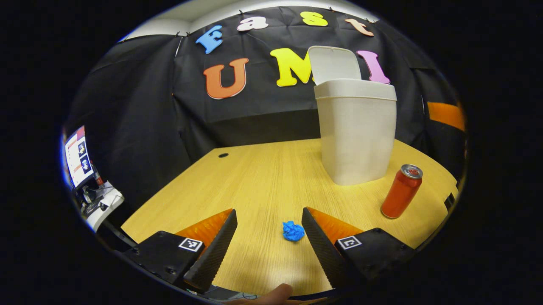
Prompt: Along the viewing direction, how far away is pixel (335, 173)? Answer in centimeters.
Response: The camera is separated from pixel (335, 173) by 30.7 cm.

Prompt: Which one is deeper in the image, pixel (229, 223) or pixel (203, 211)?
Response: When pixel (203, 211) and pixel (229, 223) are compared by camera distance, the farther is pixel (203, 211).

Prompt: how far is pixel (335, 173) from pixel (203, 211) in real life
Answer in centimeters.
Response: Between pixel (203, 211) and pixel (335, 173), the distance is 33.6 cm.

